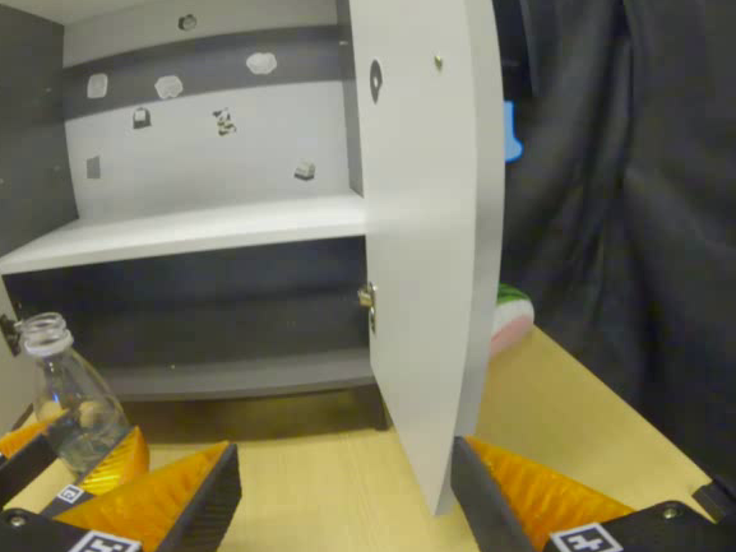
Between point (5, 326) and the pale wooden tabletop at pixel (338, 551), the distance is fifty-one centimetres.
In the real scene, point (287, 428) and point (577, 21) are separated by one hundred twelve centimetres, point to point.
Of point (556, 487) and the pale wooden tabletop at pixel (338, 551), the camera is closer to point (556, 487).
